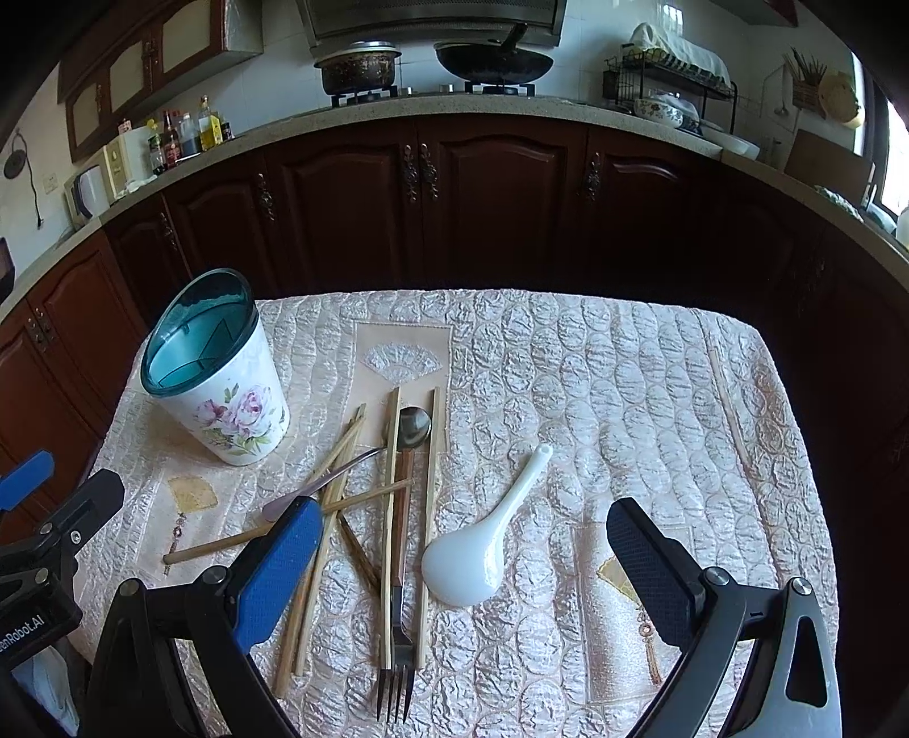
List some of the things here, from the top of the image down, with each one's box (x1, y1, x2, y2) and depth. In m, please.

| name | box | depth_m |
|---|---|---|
| white floral cup | [142, 270, 290, 466] | 0.263 |
| wooden chopstick | [416, 387, 445, 669] | 0.294 |
| wooden chopstick | [379, 387, 401, 669] | 0.309 |
| wooden chopstick | [294, 404, 366, 676] | 0.255 |
| metal spoon | [262, 406, 432, 522] | 0.295 |
| white ceramic spoon | [422, 444, 553, 607] | 0.218 |
| black fork | [377, 450, 415, 723] | 0.164 |
| wooden chopstick | [162, 479, 412, 564] | 0.212 |
| wooden chopstick | [337, 513, 381, 597] | 0.214 |

